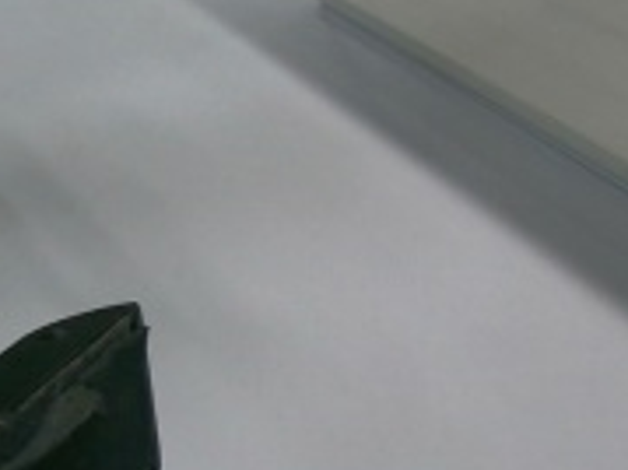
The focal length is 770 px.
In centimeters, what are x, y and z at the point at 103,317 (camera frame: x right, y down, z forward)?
(-2.2, 0.9, 8.7)

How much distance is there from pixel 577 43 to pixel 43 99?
0.238 meters

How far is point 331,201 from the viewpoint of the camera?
0.295 m

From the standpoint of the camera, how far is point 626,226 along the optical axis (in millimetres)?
261

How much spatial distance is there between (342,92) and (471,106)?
0.193 ft

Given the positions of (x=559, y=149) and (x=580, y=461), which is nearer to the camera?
(x=580, y=461)

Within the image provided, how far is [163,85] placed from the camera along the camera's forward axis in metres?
0.369

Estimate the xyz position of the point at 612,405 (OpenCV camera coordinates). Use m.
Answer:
(0.088, 0.050, 0.212)

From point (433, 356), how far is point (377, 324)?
2.3cm

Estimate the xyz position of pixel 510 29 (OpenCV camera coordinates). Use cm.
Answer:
(8.8, -9.2, 33.5)

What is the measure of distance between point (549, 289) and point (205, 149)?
157mm

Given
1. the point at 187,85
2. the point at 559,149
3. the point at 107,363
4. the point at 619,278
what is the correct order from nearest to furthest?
1. the point at 107,363
2. the point at 619,278
3. the point at 559,149
4. the point at 187,85

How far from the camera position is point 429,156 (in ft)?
1.002

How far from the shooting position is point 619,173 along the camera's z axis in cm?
26.6

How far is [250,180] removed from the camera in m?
0.311

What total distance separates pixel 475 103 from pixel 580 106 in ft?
0.165

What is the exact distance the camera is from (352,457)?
0.217 metres

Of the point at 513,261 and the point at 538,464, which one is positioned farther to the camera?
the point at 513,261

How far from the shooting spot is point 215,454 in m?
0.226

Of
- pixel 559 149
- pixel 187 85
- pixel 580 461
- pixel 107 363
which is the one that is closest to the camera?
pixel 107 363

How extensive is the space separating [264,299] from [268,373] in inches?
1.20

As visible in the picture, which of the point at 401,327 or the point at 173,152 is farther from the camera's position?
the point at 173,152

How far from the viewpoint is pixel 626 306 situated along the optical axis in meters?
0.236
